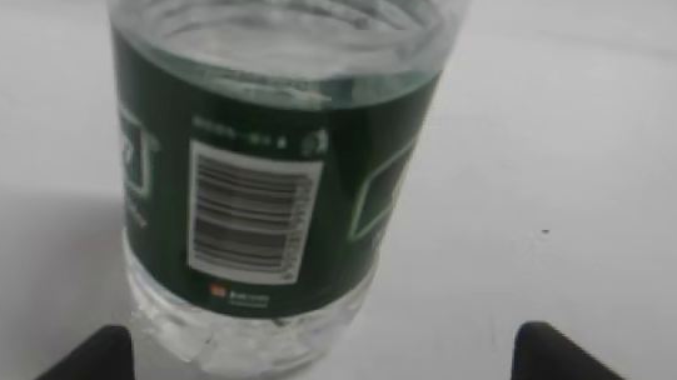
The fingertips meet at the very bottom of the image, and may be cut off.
The separation between the fingertips and the bottle measures 0.049 metres.
